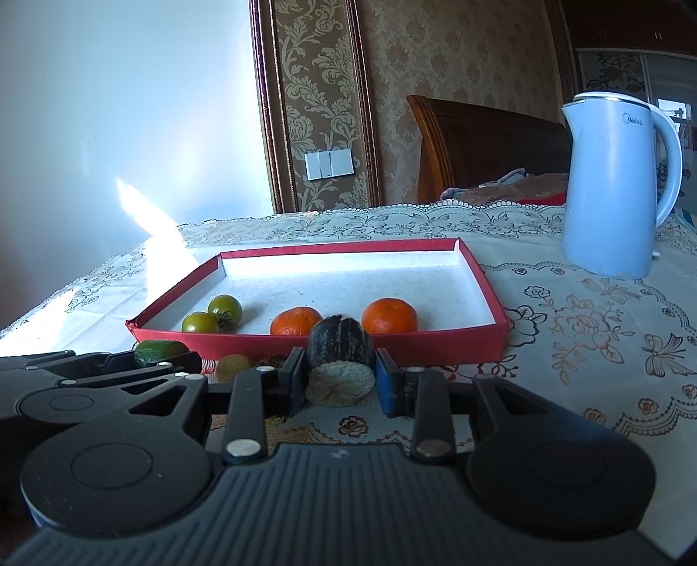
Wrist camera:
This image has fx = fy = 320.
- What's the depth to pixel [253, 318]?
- Roughly 12.5 in from the viewpoint.
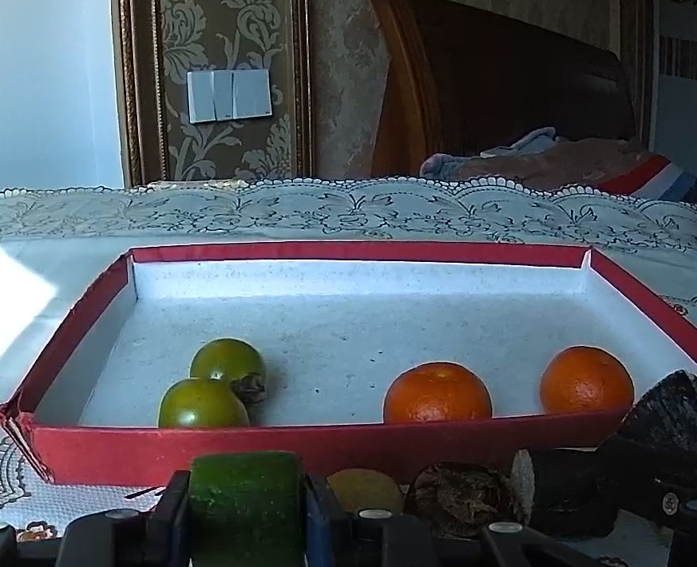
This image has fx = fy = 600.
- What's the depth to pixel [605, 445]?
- Roughly 5.8 in from the viewpoint.
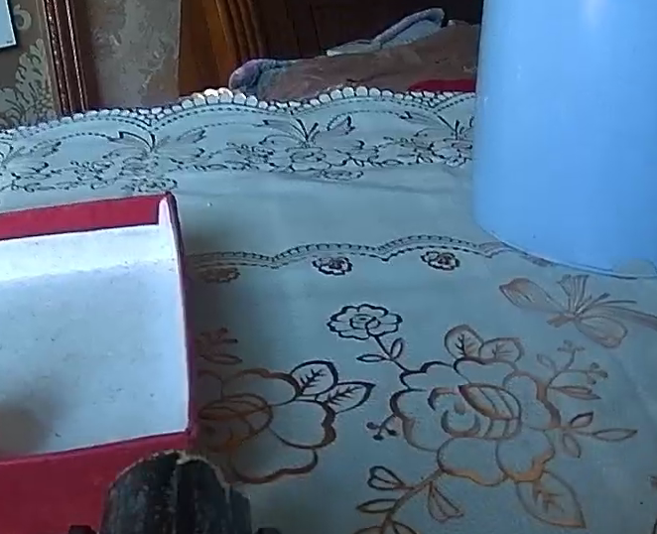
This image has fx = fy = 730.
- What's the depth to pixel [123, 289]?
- Roughly 12.8 in from the viewpoint.
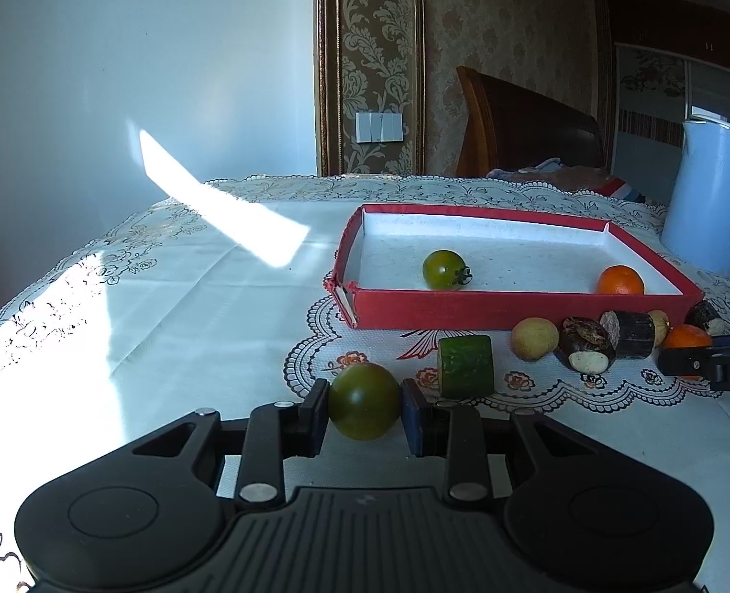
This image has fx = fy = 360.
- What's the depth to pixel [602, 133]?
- Roughly 89.0 in from the viewpoint.
